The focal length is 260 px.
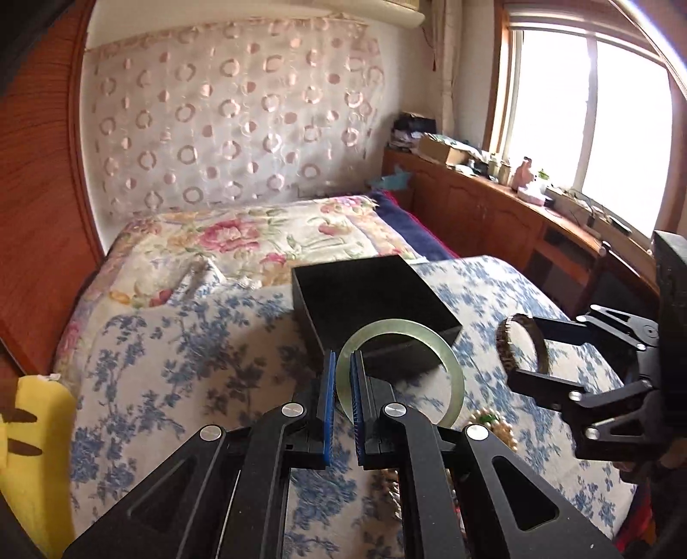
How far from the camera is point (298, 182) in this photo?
1.969m

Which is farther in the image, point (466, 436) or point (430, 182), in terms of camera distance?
point (430, 182)

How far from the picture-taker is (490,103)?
1346 mm

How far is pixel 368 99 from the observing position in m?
1.697

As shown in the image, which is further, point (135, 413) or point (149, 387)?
point (149, 387)

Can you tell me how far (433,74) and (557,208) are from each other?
61.65 inches

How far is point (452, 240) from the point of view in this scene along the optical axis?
1620 mm

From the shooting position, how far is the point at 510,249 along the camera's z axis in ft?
4.025

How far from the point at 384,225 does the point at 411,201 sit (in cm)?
83.2

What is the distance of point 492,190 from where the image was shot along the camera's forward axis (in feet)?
4.047

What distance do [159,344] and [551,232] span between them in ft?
4.900

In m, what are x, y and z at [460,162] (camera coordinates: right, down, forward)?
(0.808, -0.892, 1.526)

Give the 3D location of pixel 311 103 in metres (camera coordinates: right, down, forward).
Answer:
(-0.235, -1.400, 1.591)

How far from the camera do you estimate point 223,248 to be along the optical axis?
3.098 feet

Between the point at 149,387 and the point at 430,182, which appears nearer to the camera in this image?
the point at 149,387

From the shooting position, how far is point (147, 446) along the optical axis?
5.83 inches

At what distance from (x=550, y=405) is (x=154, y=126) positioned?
218.3 centimetres
